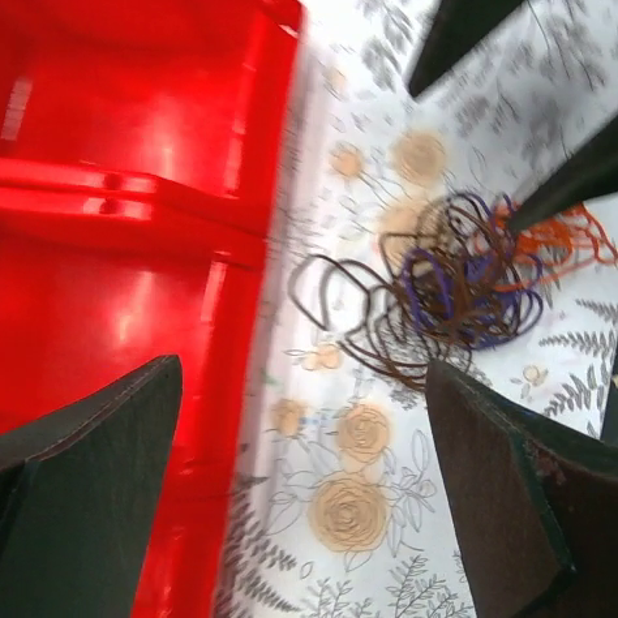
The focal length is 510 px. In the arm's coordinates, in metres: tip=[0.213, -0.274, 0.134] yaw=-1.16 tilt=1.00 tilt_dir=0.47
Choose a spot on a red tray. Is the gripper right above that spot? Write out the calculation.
Red tray: at (90, 147)
Spot straight below the gripper: (327, 371)
Offset right in the picture: about -0.133 m
Offset up in the picture: about 0.125 m
Picture right, in the arm's axes = (cos(yaw), sin(yaw)) = (cos(-1.16), sin(-1.16)) = (0.399, -0.917)
Picture up, in the arm's axes = (-sin(yaw), cos(yaw)) = (0.917, 0.399)
Move = offset right * picture right + offset up * picture up = -0.133 * (0.399, -0.917) + 0.125 * (0.917, 0.399) = (0.062, 0.172) m
Target = tip + move = (0.213, -0.274) + (0.062, 0.172) = (0.275, -0.102) m
Length of the move = sqrt(0.062^2 + 0.172^2) = 0.183 m
Lined up (within 0.02 m)? 0.183 >= 0.02, so no
